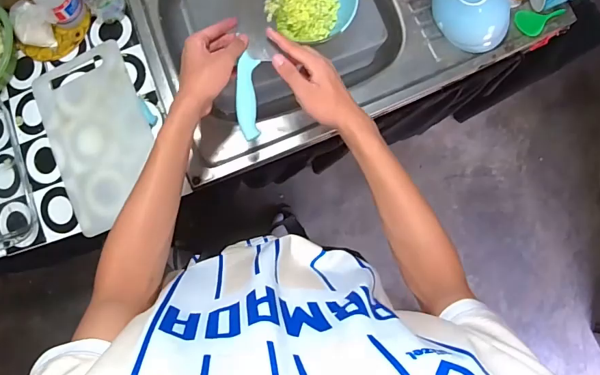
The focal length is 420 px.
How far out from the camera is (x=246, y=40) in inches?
21.70

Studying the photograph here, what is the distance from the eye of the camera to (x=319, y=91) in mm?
525

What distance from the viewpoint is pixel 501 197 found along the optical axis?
1737mm

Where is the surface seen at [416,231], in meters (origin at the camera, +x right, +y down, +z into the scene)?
(0.142, 0.058, 0.502)

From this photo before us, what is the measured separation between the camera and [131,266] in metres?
0.43

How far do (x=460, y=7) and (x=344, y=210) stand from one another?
1058mm

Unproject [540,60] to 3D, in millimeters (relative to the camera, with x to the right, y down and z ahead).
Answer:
(702, -322, 1024)

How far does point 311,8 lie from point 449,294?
0.50 metres

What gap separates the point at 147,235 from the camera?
453mm

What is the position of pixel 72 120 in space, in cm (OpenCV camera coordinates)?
(-42.4, -11.1, 69.7)

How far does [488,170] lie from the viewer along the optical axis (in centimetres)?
172.3

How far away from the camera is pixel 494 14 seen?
755 millimetres

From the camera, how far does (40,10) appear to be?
0.57 m

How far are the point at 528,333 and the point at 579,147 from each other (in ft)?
3.14

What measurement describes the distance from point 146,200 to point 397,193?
0.30m

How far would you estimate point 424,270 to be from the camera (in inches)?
19.25
